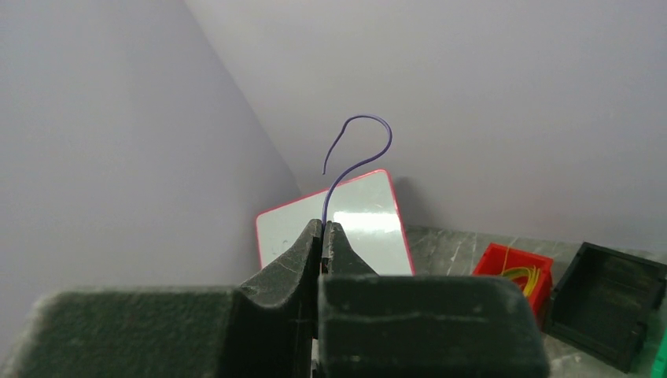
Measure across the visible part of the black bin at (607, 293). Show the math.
Actual size ≈ 18.2 cm
Opposite edges: (583, 351), (625, 253)
Size in pixels = √((625 - 583)² + (351 - 253)²) = 107 px
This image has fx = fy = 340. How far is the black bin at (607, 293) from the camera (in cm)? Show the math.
Distance = focal length · actual size / size in pixels = 340 · 18.2 / 107 = 57.8 cm
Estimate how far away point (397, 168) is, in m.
0.85
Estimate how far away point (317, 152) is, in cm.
98.1
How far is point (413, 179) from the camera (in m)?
0.85
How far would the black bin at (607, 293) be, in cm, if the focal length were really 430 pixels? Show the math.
Distance = focal length · actual size / size in pixels = 430 · 18.2 / 107 = 73.1 cm
